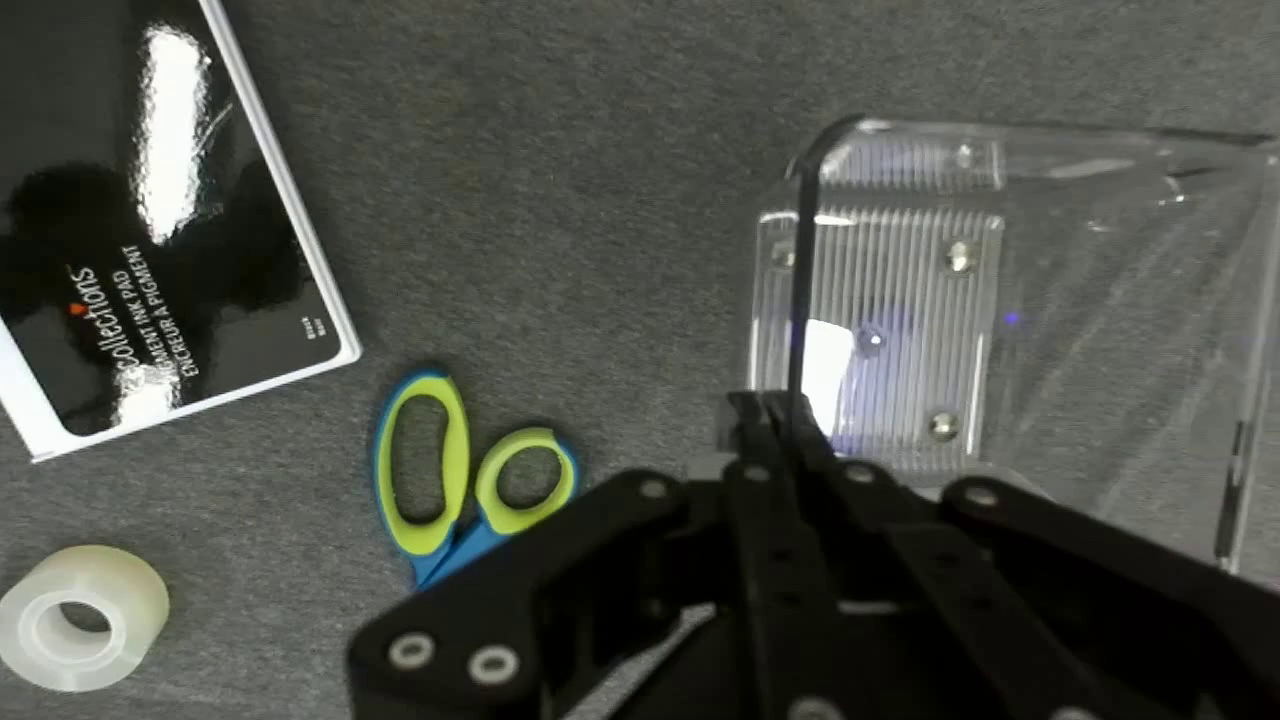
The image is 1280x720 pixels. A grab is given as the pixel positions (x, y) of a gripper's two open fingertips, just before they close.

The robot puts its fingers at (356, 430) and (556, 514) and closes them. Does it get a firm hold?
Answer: Yes

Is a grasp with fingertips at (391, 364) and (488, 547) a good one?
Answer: Yes

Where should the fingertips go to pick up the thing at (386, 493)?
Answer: [[367, 441], [587, 462]]

